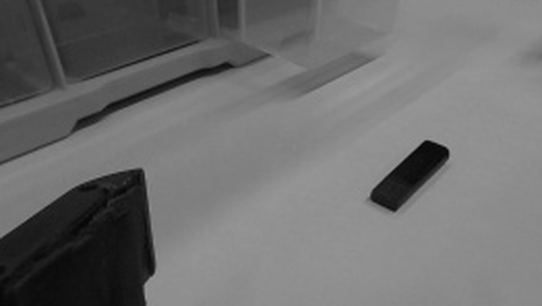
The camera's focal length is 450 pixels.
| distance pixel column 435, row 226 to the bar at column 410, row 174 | 36 millimetres |
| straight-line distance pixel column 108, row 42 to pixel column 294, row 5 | 122 millimetres |
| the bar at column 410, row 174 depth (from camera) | 239 millimetres |
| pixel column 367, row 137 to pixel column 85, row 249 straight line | 230 millimetres |
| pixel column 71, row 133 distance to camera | 295 millimetres |
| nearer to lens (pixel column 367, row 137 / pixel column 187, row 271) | pixel column 187, row 271 |
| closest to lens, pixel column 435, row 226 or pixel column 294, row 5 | pixel column 435, row 226 |
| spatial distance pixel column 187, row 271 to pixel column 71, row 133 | 145 millimetres |
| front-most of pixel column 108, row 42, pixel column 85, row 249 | pixel column 85, row 249 |
